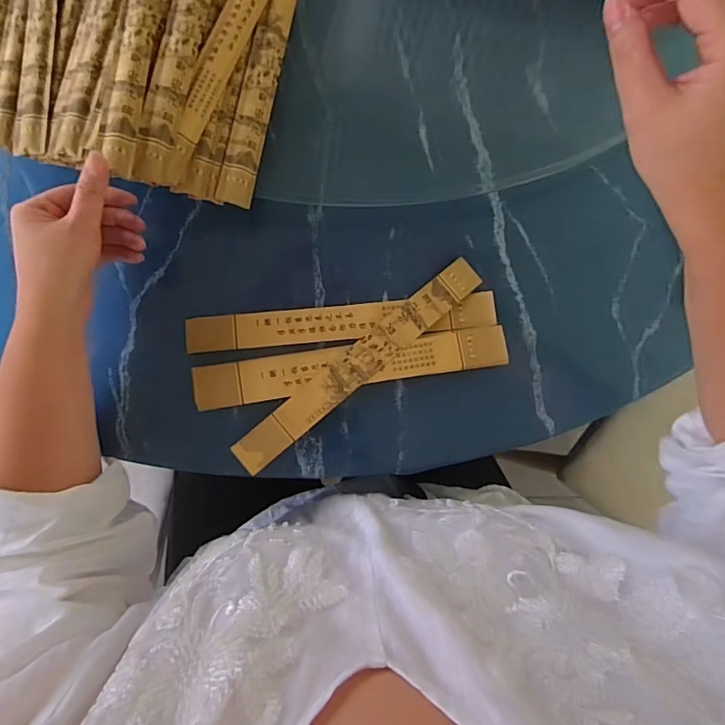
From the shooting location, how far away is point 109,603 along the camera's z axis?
1.095ft

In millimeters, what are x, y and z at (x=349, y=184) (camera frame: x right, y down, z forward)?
(-13, -165, 457)

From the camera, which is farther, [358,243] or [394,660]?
[358,243]

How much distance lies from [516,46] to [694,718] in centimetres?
53.1

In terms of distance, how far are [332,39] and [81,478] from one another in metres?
0.449

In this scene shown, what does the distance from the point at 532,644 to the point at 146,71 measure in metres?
0.460

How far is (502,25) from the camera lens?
0.488 m

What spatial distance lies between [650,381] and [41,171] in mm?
592

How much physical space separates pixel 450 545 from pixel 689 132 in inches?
10.47

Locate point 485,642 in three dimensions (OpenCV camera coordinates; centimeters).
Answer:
(6.0, 13.8, 25.3)

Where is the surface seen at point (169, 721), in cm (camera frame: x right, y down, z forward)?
(-9.0, 16.7, 23.2)

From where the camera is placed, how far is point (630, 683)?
0.756 ft

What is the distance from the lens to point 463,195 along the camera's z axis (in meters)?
0.467

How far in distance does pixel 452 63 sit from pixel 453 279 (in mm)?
215

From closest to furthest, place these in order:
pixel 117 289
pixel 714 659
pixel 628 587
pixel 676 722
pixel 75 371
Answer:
pixel 676 722 < pixel 714 659 < pixel 628 587 < pixel 75 371 < pixel 117 289

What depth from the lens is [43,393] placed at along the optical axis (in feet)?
1.124

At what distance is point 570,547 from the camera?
31.7 cm

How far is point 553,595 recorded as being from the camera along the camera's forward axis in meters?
0.283

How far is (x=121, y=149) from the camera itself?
0.360 metres

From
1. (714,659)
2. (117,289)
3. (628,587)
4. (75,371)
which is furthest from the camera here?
(117,289)

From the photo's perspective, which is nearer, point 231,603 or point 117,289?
point 231,603

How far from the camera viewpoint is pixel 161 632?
0.275 metres

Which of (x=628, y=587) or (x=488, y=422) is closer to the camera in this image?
(x=628, y=587)
